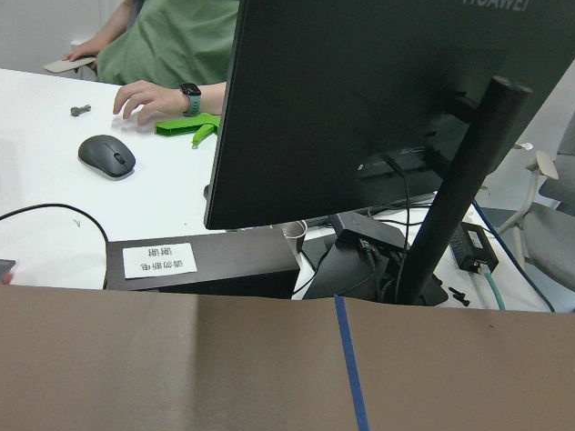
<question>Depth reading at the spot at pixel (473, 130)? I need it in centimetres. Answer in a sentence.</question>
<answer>The camera is separated from the spot at pixel (473, 130) by 43.9 centimetres.</answer>
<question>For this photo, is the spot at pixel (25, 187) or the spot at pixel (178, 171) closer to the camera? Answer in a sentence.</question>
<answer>Between the spot at pixel (178, 171) and the spot at pixel (25, 187), the nearer to the camera turns out to be the spot at pixel (25, 187).</answer>
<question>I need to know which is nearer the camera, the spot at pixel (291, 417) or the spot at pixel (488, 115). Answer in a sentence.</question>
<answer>Between the spot at pixel (291, 417) and the spot at pixel (488, 115), the one closer to the camera is the spot at pixel (291, 417).</answer>
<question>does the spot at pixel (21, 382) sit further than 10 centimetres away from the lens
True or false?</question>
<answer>true</answer>
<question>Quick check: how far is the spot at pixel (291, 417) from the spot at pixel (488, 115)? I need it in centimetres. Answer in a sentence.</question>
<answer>The distance of the spot at pixel (291, 417) from the spot at pixel (488, 115) is about 34.2 centimetres.</answer>
